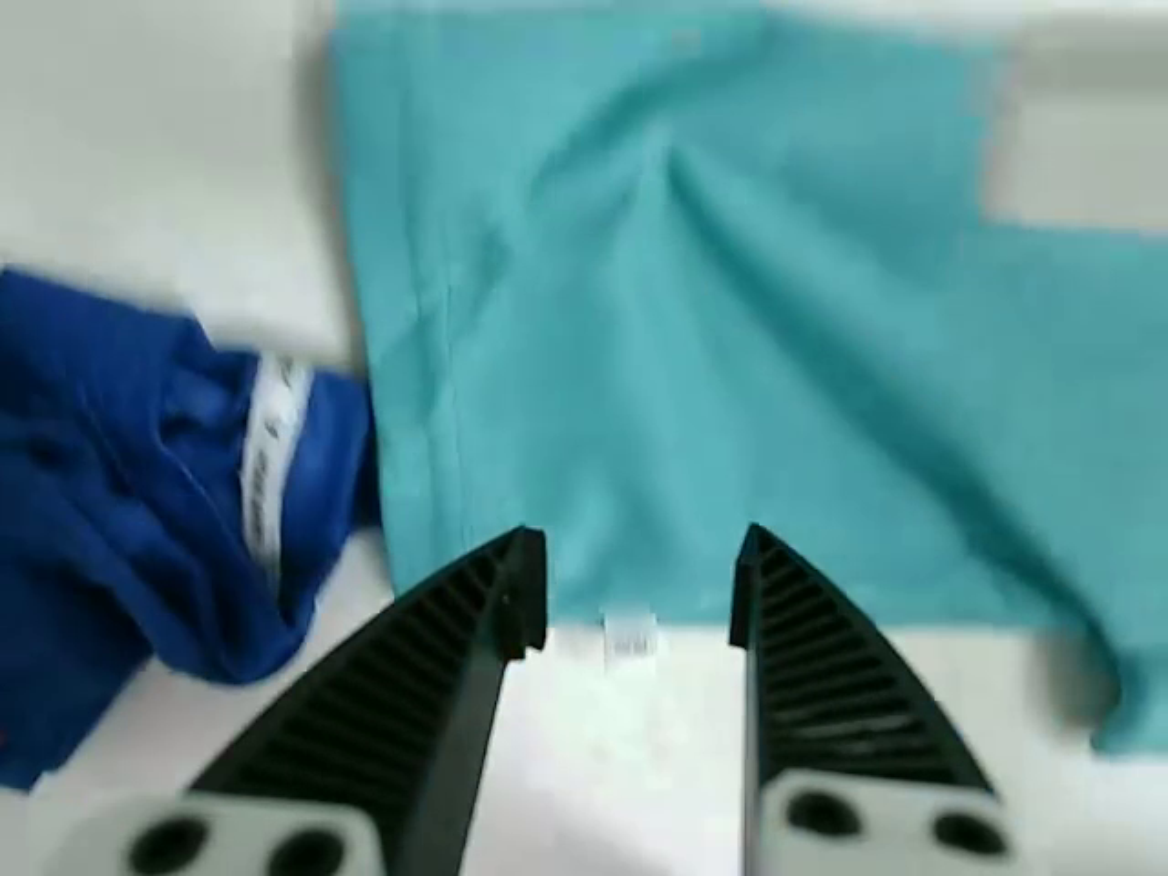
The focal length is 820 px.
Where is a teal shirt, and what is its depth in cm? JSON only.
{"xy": [690, 291], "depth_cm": 18.9}
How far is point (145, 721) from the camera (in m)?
0.243
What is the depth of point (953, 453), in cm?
20.6
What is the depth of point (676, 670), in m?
0.234
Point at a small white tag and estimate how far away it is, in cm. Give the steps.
Position in the image: (281, 387)
Edge pixels: (242, 466), (287, 474)
Size in pixels = √((287 - 242)² + (474 - 466)²) = 46 px
Actual size ≈ 1.1 cm
Distance = focal length · actual size / size in pixels = 820 · 1.1 / 46 = 19.6 cm
